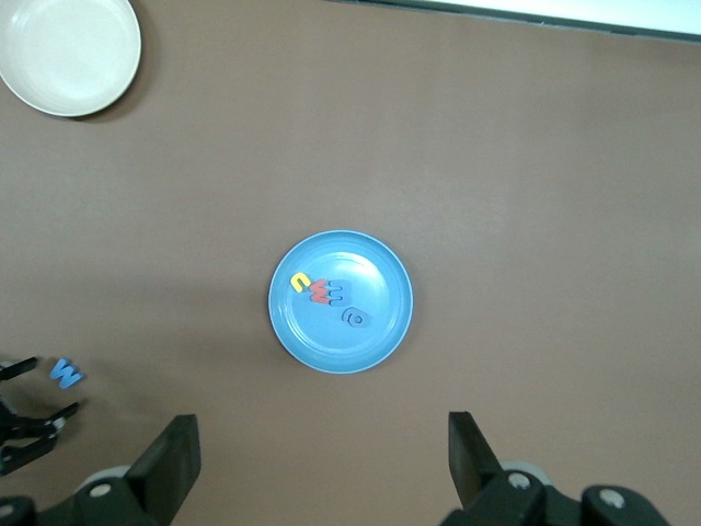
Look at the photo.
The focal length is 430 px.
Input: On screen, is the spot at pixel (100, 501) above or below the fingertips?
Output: below
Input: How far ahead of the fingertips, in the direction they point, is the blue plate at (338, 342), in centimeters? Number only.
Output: 42.8
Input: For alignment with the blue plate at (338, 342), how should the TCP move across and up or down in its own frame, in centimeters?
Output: 0.5 to the left, then 10.0 down
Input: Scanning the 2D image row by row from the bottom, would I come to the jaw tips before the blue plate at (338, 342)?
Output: yes
